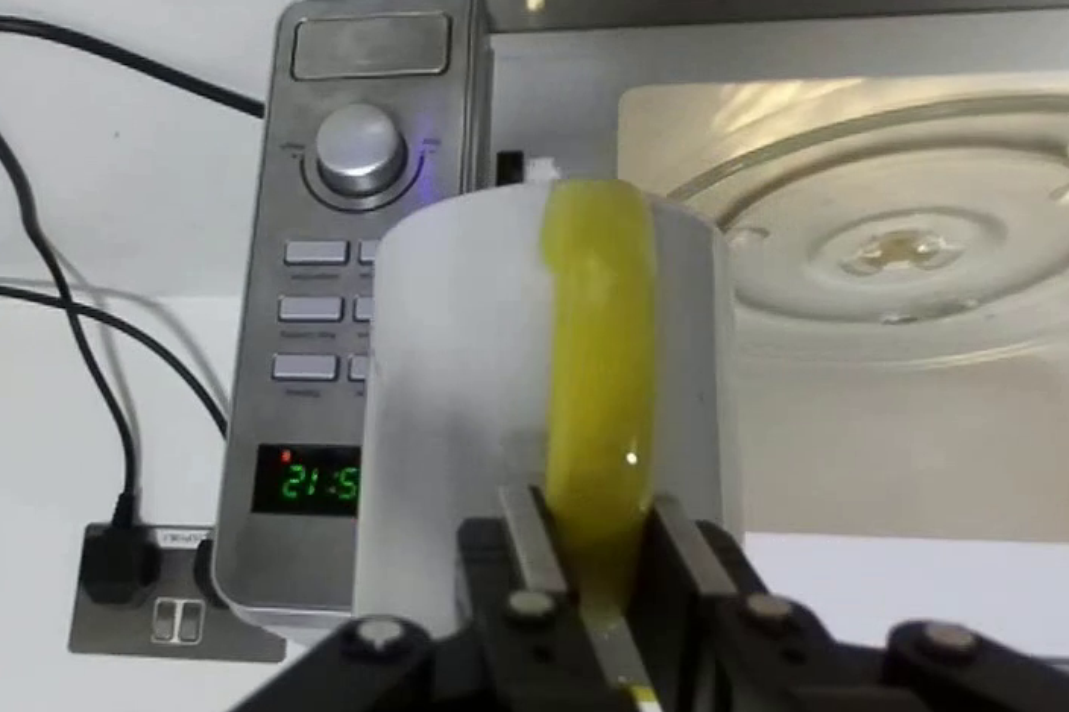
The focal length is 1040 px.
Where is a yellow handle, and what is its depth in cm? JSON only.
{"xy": [599, 231], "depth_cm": 16.6}
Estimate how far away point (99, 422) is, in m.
0.711
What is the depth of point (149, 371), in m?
0.709
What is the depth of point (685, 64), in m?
0.402
